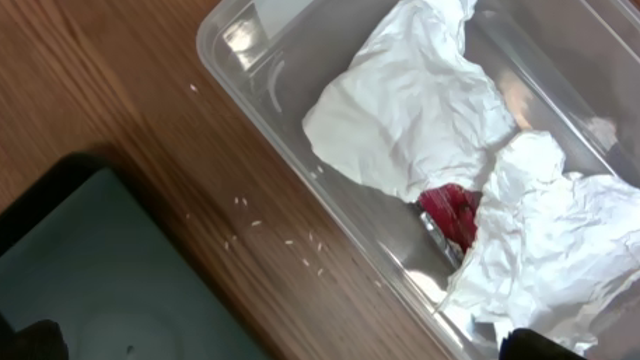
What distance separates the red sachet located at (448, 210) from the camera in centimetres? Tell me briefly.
Somewhere near 31.6 cm.
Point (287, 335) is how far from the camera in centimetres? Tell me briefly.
That's 34.5 cm.
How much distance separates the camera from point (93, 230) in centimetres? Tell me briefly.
I'd estimate 34.2 cm.
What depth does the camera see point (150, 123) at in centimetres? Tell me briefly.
I'd say 34.8 cm.
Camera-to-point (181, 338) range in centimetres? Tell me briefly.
Looks like 34.1 cm.
